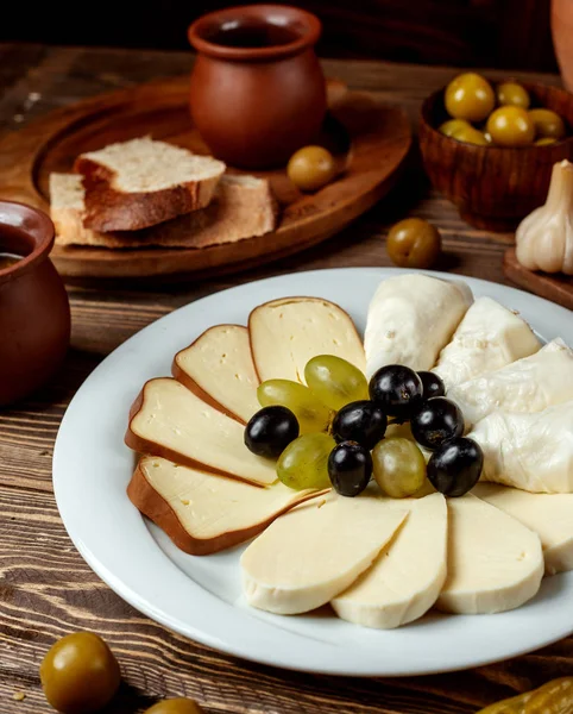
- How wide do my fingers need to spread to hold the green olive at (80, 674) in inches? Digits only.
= 1.2
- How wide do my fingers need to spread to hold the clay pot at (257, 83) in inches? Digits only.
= 3.1
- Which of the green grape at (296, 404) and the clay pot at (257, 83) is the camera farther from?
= clay pot
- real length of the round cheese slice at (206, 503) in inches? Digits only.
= 3.0
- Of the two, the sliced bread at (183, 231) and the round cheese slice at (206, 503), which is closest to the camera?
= round cheese slice
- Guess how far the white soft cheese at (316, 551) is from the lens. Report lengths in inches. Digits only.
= 20.5
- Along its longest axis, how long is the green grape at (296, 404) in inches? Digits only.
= 1.3
